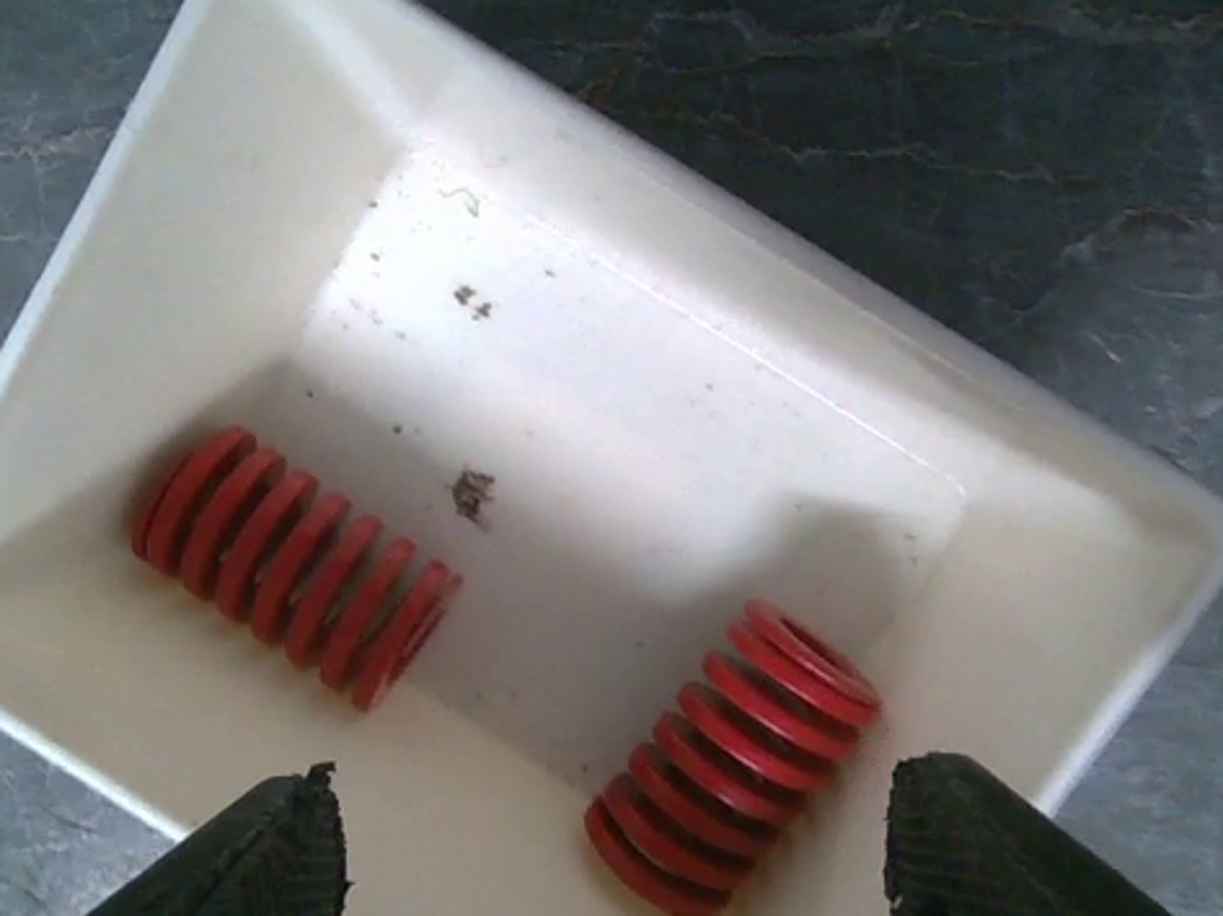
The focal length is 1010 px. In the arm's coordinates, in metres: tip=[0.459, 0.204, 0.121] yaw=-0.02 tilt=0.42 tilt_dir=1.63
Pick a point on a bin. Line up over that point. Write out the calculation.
Bin: at (614, 410)
Going straight down, the gripper lands at: (616, 621)
Offset right in the picture ~ 0.000 m
Offset up in the picture ~ 0.041 m
Picture right, in the arm's axes = (cos(yaw), sin(yaw)) = (cos(-0.02), sin(-0.02)) = (1.000, -0.020)
Picture up, in the arm's axes = (-sin(yaw), cos(yaw)) = (0.020, 1.000)
Move = offset right * picture right + offset up * picture up = 0.000 * (1.000, -0.020) + 0.041 * (0.020, 1.000) = (0.001, 0.041) m
Goal = tip + move = (0.459, 0.204) + (0.001, 0.041) = (0.460, 0.245) m
Distance to move = sqrt(0.001**2 + 0.041**2) = 0.041 m
Already lined up (within 0.02 m)? 0.041 >= 0.02, so no
